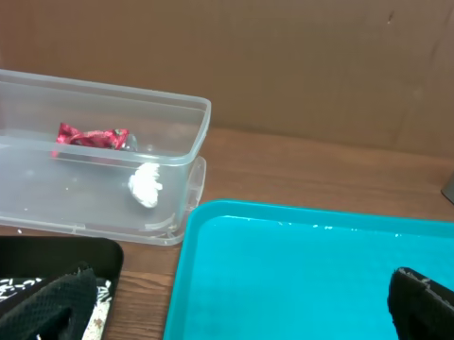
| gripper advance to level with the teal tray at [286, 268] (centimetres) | 17.1 |
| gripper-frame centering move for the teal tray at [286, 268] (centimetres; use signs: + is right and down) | [+4.4, +16.0] |
